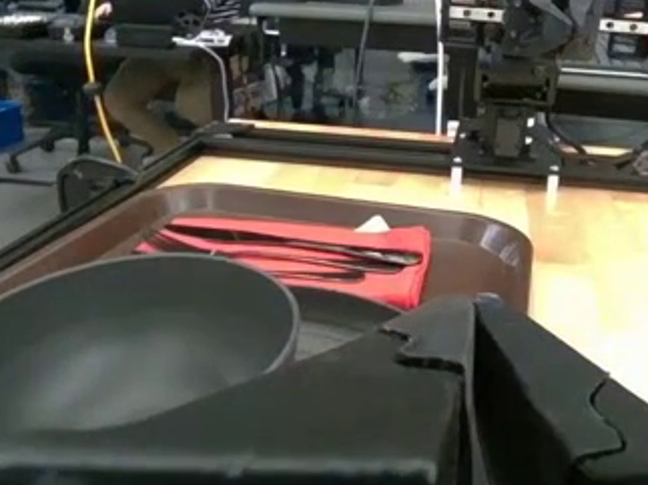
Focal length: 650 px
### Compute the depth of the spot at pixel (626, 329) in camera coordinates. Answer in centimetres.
43.5 centimeters

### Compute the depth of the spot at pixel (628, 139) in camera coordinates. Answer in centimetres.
90.5 centimeters

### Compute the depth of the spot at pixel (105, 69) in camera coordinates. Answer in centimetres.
223.3 centimeters

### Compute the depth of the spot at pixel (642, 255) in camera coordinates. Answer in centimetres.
53.4 centimeters

